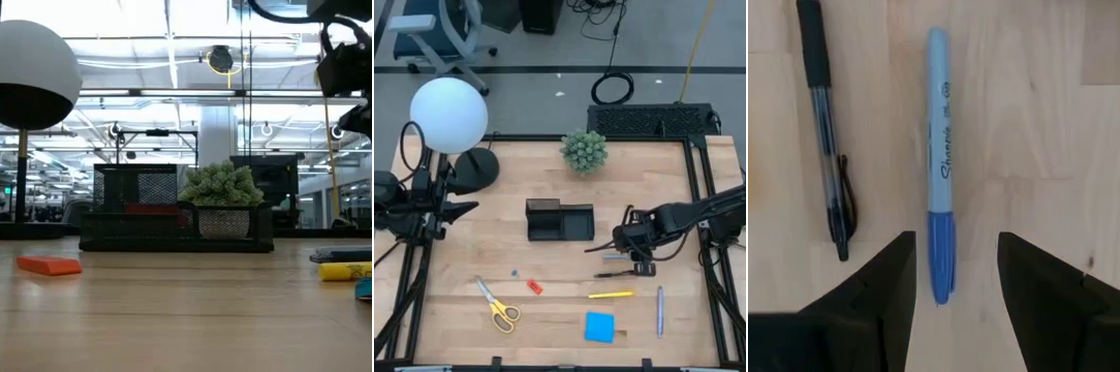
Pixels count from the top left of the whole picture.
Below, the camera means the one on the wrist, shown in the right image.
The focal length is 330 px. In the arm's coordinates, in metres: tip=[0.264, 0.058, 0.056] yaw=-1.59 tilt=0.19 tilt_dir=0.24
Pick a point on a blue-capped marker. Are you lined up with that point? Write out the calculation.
Blue-capped marker: at (940, 211)
Spot straight below the gripper: (950, 205)
Offset right in the picture ≈ -0.004 m
Offset up in the picture ≈ -0.003 m
Picture right, in the arm's axes = (cos(yaw), sin(yaw)) = (cos(-1.59), sin(-1.59)) = (-0.019, -1.000)
Picture up, in the arm's axes = (-sin(yaw), cos(yaw)) = (1.000, -0.019)
Move = offset right × picture right + offset up × picture up = -0.004 × (-0.019, -1.000) + (-0.003) × (1.000, -0.019) = (-0.003, 0.004) m
New position = tip + move = (0.264, 0.058) + (-0.003, 0.004) = (0.261, 0.062) m
Distance to move = √((-0.003)² + 0.004²) = 0.005 m
Lined up (within 0.02 m)? 0.005 < 0.02, so yes
